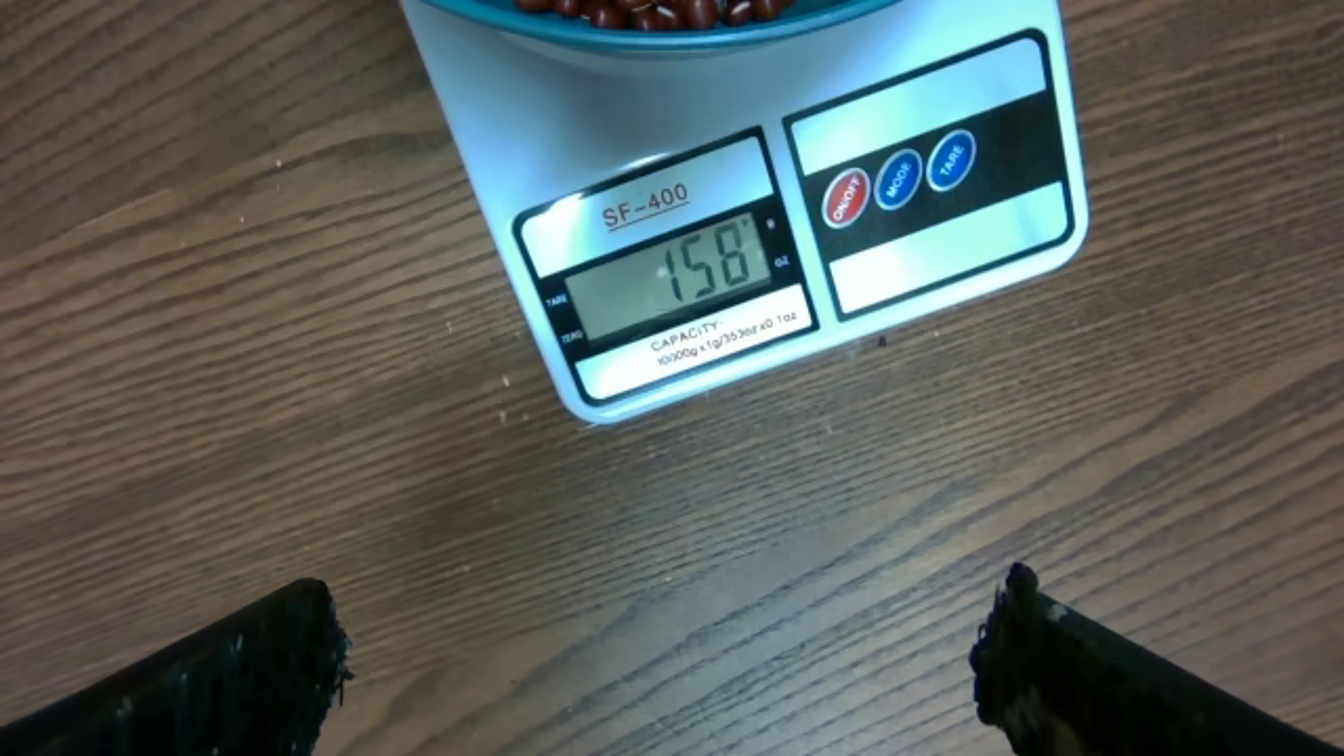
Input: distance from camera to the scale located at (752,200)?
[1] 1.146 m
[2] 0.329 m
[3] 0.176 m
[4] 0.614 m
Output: [3] 0.176 m
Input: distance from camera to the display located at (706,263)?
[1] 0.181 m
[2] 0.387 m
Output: [1] 0.181 m
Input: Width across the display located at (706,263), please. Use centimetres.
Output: 1.8 cm
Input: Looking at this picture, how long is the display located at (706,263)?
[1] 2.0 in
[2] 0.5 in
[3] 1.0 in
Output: [1] 2.0 in
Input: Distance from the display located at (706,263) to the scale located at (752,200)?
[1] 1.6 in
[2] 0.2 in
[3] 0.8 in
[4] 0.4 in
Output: [3] 0.8 in
